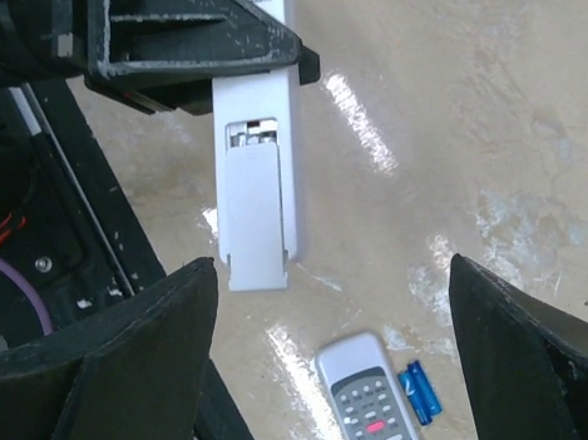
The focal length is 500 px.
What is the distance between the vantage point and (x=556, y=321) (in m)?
0.09

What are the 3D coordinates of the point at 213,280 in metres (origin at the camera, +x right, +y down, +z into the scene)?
(-0.023, 0.017, 0.146)

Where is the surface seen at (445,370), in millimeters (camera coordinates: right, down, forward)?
(121, 120, 388)

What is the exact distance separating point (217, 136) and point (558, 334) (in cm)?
16.5

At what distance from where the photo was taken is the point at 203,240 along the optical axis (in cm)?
43.7

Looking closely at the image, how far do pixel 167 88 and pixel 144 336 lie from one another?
0.18 m

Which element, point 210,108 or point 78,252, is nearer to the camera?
point 210,108

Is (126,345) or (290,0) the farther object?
(290,0)

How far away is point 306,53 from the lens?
21.9cm

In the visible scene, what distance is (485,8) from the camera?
0.42 meters

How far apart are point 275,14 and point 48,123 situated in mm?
353

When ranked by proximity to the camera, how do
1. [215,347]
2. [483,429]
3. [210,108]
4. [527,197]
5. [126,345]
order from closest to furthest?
[126,345] → [483,429] → [210,108] → [527,197] → [215,347]

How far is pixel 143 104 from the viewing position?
0.837ft

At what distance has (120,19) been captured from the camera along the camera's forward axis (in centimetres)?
21.0

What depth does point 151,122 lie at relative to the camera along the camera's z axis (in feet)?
1.51

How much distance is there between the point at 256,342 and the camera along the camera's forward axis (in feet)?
1.37

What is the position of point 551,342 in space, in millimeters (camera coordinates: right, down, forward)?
(43, 21, 79)

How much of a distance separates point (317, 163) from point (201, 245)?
12.3 centimetres

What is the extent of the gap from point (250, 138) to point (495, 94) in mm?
283

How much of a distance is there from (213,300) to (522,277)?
0.32m

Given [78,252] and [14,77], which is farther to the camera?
[78,252]

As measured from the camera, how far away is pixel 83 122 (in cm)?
47.9

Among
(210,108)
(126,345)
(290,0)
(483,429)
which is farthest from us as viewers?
(210,108)
